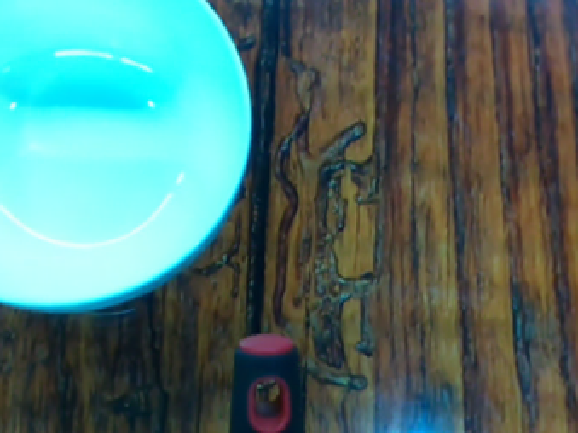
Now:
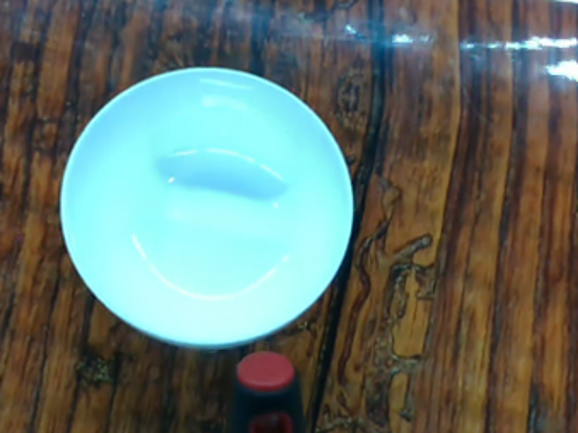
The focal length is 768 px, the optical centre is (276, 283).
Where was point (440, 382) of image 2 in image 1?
[401, 301]
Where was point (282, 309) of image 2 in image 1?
[183, 242]
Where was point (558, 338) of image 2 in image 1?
[536, 223]
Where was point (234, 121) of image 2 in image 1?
[81, 9]
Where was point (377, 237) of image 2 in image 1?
[297, 136]
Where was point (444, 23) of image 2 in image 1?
out of view
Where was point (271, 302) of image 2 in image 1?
[168, 236]
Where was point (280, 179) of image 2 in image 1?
[158, 79]
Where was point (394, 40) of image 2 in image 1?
out of view
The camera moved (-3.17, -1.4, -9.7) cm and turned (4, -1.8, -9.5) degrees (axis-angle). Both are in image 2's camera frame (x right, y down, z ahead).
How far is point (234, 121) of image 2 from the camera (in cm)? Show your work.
In image 1: (81, 9)
Lens distortion: small
Corrected for the turn = (81, 9) rotated by (-4, 1.8, 9.5) degrees = (153, 44)
Parallax in x = 153 - 234 = -81 px
Pixels from centre = 153 - 276 = -123 px
Depth = (focal length * move right - pixels from centre * move ahead) / parallax = (768 * (-3.17) - (-123) * (-9.7)) / (-81) = (-2434.56 - 1193.1) / (-81) = -3627.66 / (-81) = 44.8 cm
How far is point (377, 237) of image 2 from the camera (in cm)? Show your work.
In image 1: (297, 136)
Lens distortion: small
Corrected for the turn = (297, 136) rotated by (-4, 1.8, 9.5) degrees = (340, 198)
Parallax in y = 198 - 237 = -39 px
Pixels from centre = 198 - 283 = -85 px
Depth = (focal length * move down - pixels from centre * move ahead) / parallax = (768 * (-1.4) - (-85) * (-9.7)) / (-39) = (-1075.2 - 824.5) / (-39) = -1899.7 / (-39) = 48.7 cm
